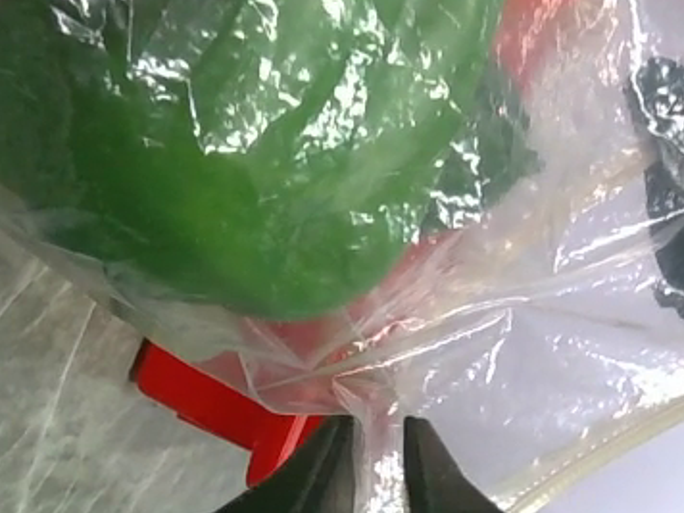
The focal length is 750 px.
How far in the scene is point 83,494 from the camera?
323 mm

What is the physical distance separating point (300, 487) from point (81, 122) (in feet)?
0.184

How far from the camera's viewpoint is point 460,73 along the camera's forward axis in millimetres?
128

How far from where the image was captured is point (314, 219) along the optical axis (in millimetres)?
118

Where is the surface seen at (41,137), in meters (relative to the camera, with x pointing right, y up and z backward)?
(-0.040, 0.016, -0.107)

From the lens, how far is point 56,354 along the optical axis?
0.877 ft

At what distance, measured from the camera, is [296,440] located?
0.293 m

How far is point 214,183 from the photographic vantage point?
10.7cm

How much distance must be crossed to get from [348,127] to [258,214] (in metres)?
0.019

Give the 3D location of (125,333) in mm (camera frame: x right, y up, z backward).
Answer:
(-86, -31, -306)

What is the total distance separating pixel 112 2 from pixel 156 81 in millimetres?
10

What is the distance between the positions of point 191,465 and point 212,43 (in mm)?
371

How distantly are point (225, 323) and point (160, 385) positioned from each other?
202 millimetres

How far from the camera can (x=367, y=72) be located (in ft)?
0.380

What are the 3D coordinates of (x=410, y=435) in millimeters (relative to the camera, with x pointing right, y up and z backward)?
(12, -31, -127)

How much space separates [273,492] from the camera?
9.8cm

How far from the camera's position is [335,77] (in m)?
0.112

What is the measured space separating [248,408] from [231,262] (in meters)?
0.195
